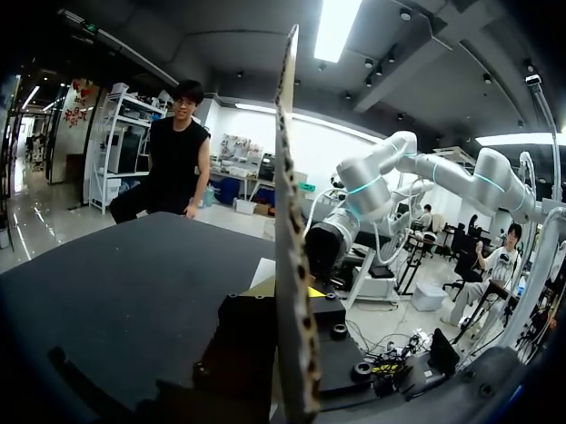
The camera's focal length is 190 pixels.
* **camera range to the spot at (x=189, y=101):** 91 cm.
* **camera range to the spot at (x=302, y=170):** 486 cm.
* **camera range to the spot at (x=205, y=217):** 327 cm.
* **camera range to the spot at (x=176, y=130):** 102 cm.
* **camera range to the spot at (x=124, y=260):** 31 cm.
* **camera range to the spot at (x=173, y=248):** 45 cm.
